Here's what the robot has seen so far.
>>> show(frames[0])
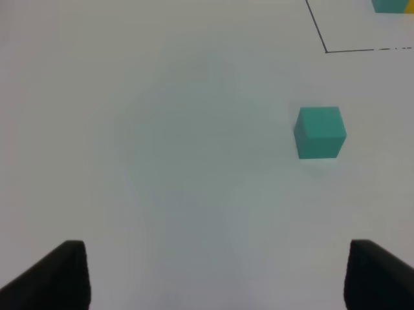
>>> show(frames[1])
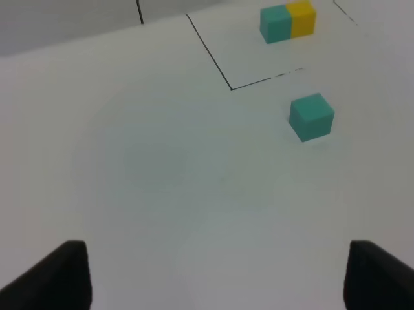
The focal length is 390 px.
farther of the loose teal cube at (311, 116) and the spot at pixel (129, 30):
the spot at pixel (129, 30)
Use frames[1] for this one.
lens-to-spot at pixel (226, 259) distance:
0.411 m
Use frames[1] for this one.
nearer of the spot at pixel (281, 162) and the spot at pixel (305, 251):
the spot at pixel (305, 251)
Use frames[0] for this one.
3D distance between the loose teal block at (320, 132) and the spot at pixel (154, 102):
0.168 m
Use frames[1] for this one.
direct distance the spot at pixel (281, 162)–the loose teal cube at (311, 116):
0.066 m
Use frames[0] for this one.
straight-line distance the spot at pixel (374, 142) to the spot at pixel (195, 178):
0.175 m
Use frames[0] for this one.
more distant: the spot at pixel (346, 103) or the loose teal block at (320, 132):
the spot at pixel (346, 103)
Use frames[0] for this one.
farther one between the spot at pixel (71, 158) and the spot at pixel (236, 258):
the spot at pixel (71, 158)
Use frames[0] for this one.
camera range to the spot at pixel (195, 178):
0.354 m
